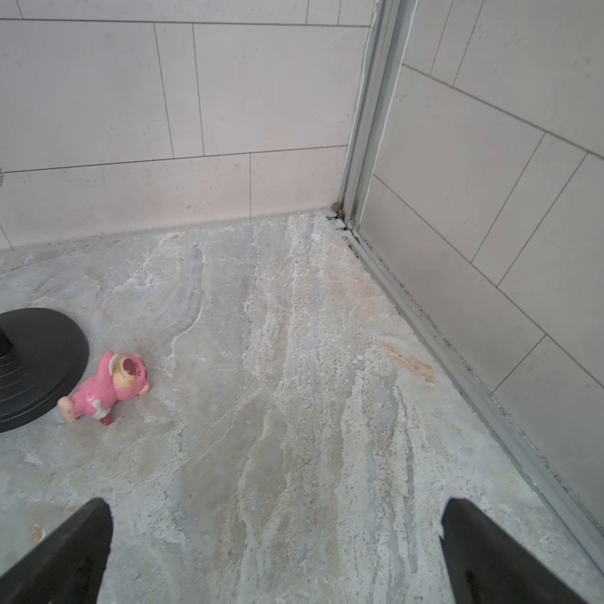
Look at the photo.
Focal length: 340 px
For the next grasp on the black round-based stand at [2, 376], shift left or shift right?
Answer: left
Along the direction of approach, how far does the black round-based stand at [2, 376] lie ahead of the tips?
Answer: roughly 163 mm
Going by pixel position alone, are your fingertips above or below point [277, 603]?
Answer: above
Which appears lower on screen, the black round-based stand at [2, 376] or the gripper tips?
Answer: the gripper tips
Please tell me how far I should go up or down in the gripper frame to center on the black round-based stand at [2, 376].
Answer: down 67 mm
